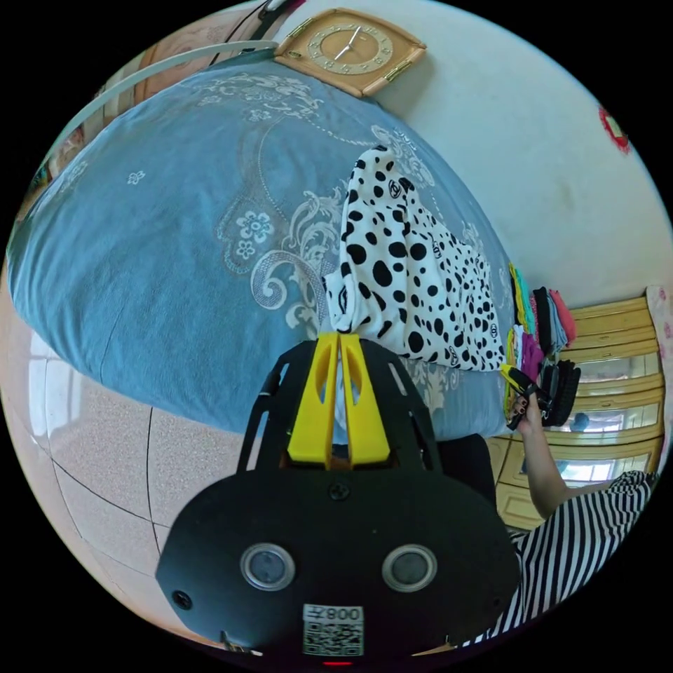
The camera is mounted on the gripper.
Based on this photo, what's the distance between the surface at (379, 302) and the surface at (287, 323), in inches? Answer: 4.7in.
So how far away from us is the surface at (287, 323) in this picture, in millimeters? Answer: 195mm.
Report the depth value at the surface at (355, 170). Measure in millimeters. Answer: 236mm.
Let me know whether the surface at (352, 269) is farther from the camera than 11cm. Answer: Yes.
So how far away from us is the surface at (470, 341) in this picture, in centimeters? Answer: 42.9cm.
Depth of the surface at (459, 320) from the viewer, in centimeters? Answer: 40.3cm.
